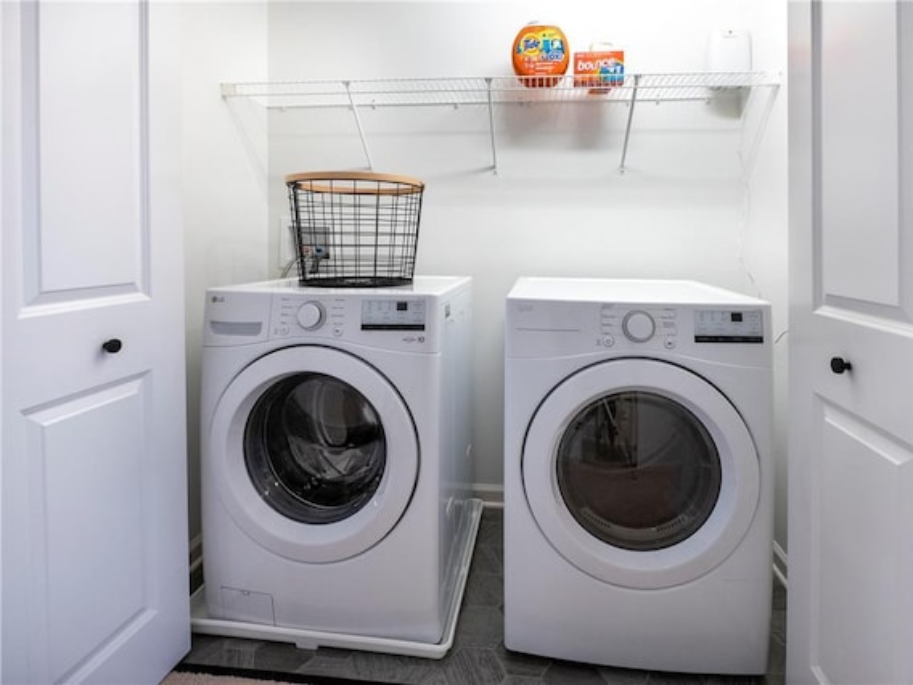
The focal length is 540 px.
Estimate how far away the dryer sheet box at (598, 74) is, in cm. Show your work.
Endpoints: (572, 71), (625, 71)
Physical span ~ 17.7 cm
Apparent span = 625 - 572 = 53 px
Distance = focal length * physical span / apparent span = 540 * 17.7 / 53 = 180.3 cm
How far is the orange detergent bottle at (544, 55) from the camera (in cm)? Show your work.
Endpoints: (539, 23), (539, 88)
Physical span ~ 21.9 cm
Apparent span = 88 - 23 = 65 px
Distance = focal length * physical span / apparent span = 540 * 21.9 / 65 = 181.9 cm
